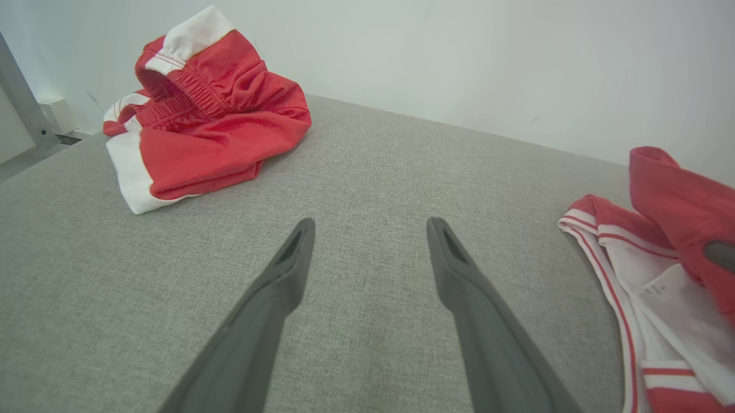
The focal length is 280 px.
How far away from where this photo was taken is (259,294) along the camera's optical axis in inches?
2.90

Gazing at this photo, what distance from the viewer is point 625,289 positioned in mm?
198

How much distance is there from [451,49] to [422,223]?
1.461 feet

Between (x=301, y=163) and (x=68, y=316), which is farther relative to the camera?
(x=301, y=163)

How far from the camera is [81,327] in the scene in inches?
5.44

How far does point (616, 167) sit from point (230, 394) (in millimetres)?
525

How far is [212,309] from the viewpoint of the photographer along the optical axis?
0.508 ft

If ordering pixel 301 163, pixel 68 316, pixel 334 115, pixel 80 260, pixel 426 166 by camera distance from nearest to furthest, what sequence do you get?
pixel 68 316, pixel 80 260, pixel 301 163, pixel 426 166, pixel 334 115

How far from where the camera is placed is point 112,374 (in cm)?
12.8

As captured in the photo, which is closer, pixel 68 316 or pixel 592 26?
pixel 68 316

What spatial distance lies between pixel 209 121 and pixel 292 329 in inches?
7.34

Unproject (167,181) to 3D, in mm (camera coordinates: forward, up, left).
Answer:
(188, 26, 138)

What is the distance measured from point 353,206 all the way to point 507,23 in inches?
19.28

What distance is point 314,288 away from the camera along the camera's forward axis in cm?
17.1

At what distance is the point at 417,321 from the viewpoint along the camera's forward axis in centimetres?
16.5

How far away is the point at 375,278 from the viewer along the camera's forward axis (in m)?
0.18

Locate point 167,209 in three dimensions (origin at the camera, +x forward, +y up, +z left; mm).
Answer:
(198, 7, 145)

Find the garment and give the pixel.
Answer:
[671,195]
